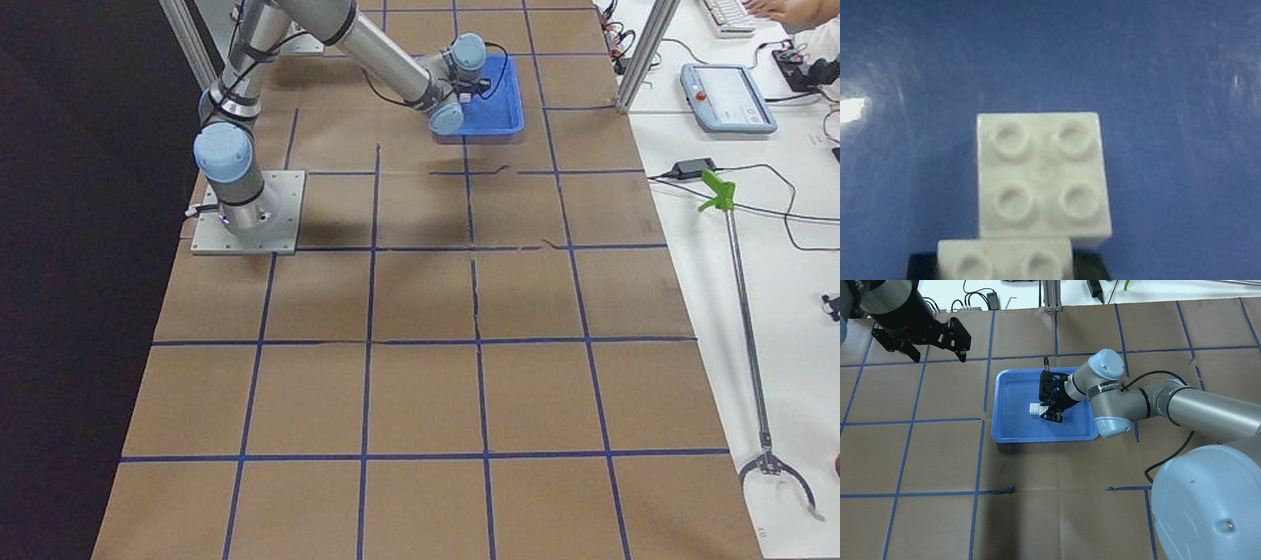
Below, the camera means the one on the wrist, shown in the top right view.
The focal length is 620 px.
Query: Not the length, the width: how wide is the resting white block at (1046, 172)?
A) 18 millimeters B) 32 millimeters
Result: B)
